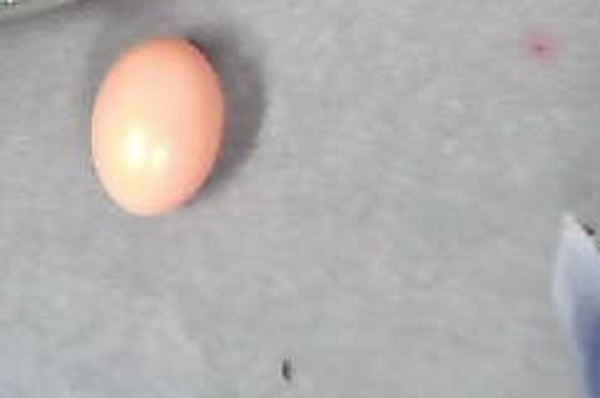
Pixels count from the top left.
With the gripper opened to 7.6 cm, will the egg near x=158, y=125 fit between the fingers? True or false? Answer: true
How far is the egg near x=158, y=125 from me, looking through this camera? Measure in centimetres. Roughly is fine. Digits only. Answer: 35
